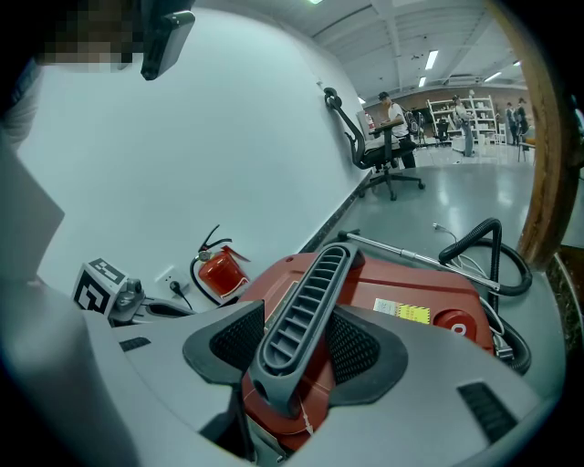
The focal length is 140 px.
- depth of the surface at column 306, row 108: 847 mm.
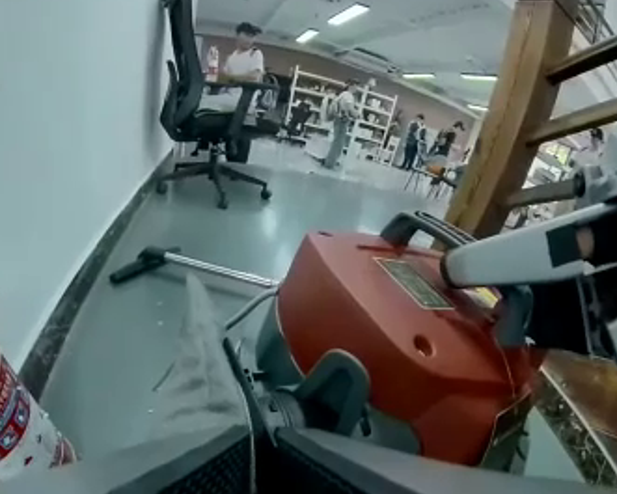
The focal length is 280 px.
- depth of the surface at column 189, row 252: 963 mm.
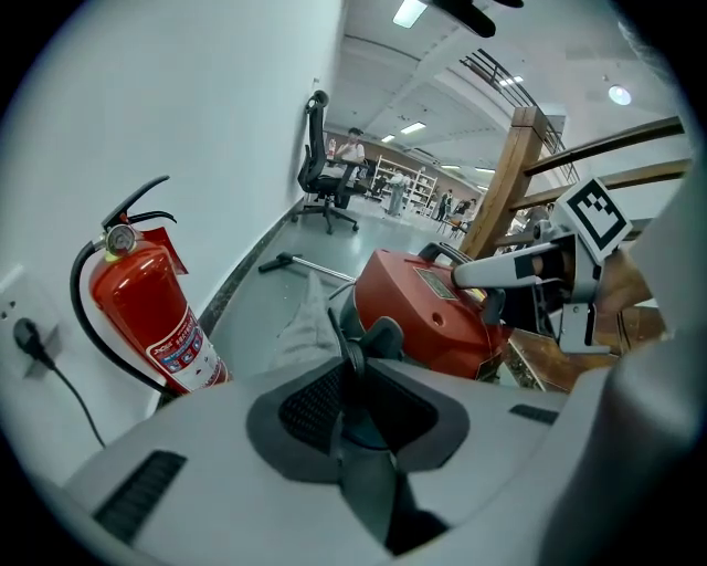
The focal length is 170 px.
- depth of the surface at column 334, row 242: 1326 mm.
